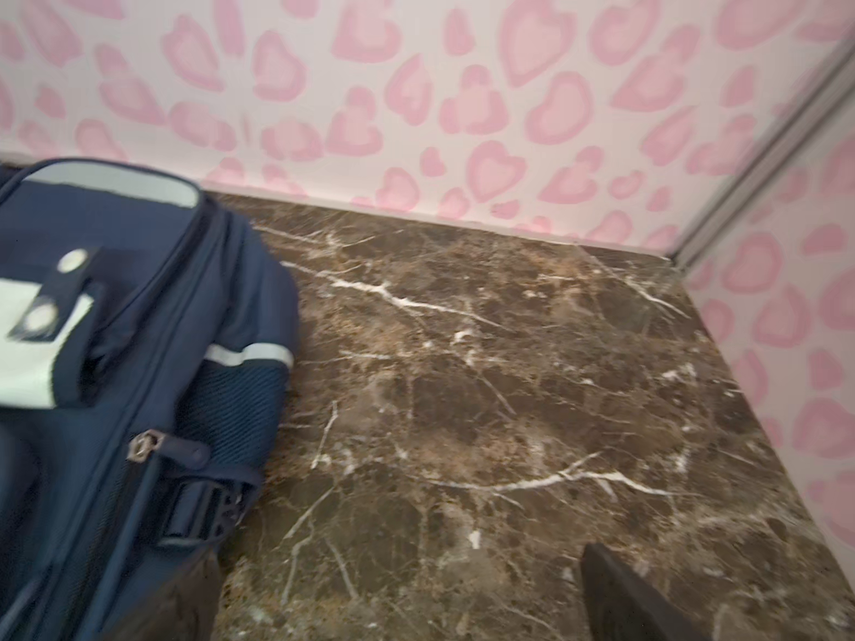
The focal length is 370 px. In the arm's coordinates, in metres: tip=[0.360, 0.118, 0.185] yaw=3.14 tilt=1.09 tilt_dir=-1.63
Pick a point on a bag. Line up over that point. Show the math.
Bag: at (16, 399)
Where the gripper would land: (365, 584)
Offset right in the picture: about -0.169 m
Offset up in the picture: about 0.063 m
Picture right, in the arm's axes = (cos(yaw), sin(yaw)) = (cos(3.14), sin(3.14)) = (-1.000, 0.002)
Picture up, in the arm's axes = (-sin(yaw), cos(yaw)) = (-0.002, -1.000)
Move = offset right * picture right + offset up * picture up = -0.169 * (-1.000, 0.002) + 0.063 * (-0.002, -1.000) = (0.169, -0.063) m
Goal = tip + move = (0.360, 0.118) + (0.169, -0.063) = (0.529, 0.055) m
Distance to move = sqrt(0.169^2 + (-0.063)^2) = 0.180 m
Already lined up (within 0.02 m)? 0.180 >= 0.02, so no
